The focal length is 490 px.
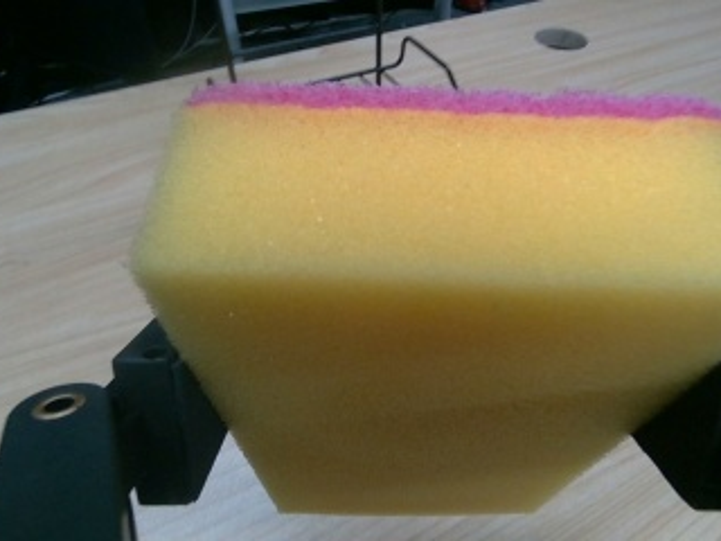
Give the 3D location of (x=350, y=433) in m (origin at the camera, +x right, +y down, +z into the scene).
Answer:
(-0.002, 0.025, 0.075)

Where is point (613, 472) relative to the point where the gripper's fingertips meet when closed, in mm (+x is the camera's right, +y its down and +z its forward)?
(91, 75, 82)

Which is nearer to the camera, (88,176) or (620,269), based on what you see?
(620,269)

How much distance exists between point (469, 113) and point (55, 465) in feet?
0.19

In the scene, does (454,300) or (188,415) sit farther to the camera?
(188,415)

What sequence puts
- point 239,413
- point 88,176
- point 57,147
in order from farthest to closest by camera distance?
point 57,147
point 88,176
point 239,413

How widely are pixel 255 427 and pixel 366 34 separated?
2.19 meters

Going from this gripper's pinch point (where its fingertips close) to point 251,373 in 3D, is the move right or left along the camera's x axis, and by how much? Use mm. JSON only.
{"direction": "left", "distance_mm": 25}

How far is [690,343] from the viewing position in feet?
0.17

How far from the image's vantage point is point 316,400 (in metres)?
0.07

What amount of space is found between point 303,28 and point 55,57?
2.992ft

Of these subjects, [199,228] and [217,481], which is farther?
[217,481]

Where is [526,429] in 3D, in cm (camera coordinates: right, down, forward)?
(2.5, 2.4, 7.3)

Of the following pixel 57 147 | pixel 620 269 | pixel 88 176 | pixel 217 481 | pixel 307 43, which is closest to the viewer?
pixel 620 269

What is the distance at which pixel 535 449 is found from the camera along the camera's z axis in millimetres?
80

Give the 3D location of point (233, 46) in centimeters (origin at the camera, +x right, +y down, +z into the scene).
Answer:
(-39.4, -69.5, 152.1)

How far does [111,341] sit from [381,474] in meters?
0.20

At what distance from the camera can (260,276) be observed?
4.3cm

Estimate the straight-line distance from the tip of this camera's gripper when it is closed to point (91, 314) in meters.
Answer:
0.21

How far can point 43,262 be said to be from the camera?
0.28m

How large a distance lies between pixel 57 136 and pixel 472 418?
395 mm

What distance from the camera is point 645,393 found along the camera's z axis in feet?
0.21

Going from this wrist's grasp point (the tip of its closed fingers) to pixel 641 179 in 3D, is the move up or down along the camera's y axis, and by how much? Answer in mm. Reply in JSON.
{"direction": "up", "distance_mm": 16}

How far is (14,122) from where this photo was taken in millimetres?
373

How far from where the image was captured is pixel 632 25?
48.2 cm

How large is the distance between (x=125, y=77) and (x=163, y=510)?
1.68m

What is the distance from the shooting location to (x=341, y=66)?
0.43m
